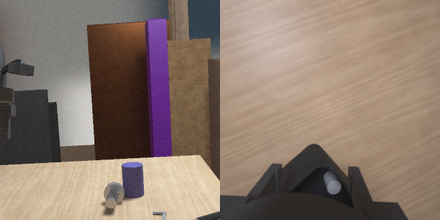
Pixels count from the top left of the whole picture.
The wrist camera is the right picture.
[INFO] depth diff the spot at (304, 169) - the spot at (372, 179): -9.5 cm.
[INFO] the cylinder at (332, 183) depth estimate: 22.4 cm.
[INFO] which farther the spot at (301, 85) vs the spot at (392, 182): The spot at (392, 182).
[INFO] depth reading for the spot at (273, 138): 23.3 cm.
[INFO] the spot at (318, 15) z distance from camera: 23.3 cm.
